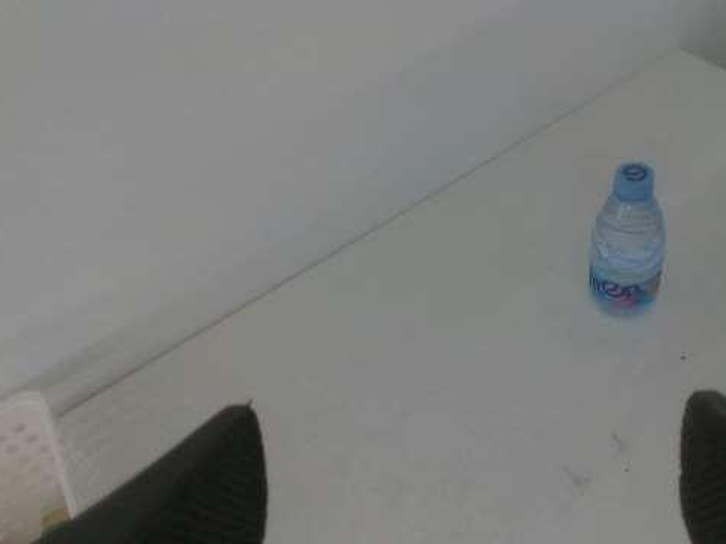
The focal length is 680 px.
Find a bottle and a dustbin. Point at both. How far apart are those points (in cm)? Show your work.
Bottle: at (629, 241), depth ≈ 56.5 cm
Dustbin: at (21, 445), depth ≈ 54.2 cm
Difference across the image ≈ 51.3 cm
Depth difference = 56.5 − 54.2 = 2.3 cm
Straight-line distance = √(difference across the image² + depth difference²) = √(51.3² + 2.3²) = 51.4 cm
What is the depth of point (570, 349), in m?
0.642
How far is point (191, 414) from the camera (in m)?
0.660
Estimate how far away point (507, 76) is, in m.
0.764
